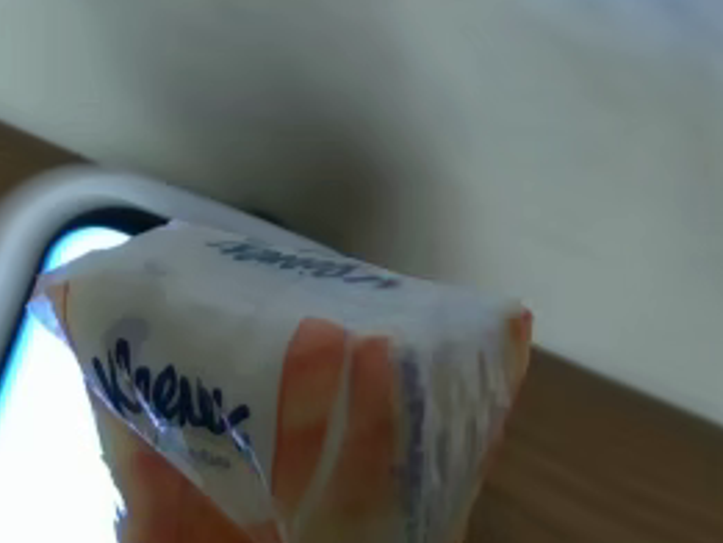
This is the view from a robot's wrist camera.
the spot at (x=170, y=408) observed depth: 0.085 m.
farther-by the spot at (x=605, y=480) vs the spot at (x=677, y=103): 0.102 m.
the spot at (x=508, y=217) camera range: 0.254 m.
the spot at (x=114, y=34) depth estimate: 0.225 m.
camera-to-spot at (x=444, y=278) distance: 0.284 m.
distance from the spot at (x=638, y=444) to the spot at (x=677, y=103): 0.156 m.
